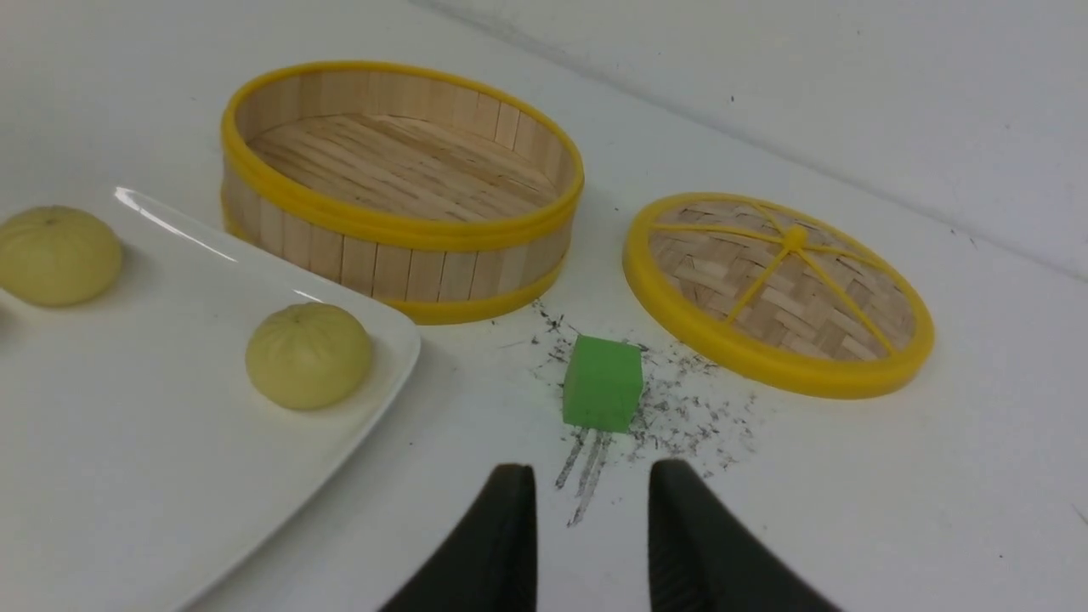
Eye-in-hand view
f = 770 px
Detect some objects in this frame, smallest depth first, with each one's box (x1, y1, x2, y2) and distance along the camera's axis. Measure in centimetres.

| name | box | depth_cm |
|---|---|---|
| white tray | [0, 188, 421, 612] | 32.5 |
| yellow-green round food | [246, 303, 372, 411] | 34.9 |
| yellow-green round food | [0, 206, 123, 307] | 36.8 |
| green block | [563, 335, 643, 433] | 39.0 |
| woven bamboo steamer lid | [624, 193, 934, 399] | 49.6 |
| round bamboo steamer basket | [221, 61, 584, 324] | 50.7 |

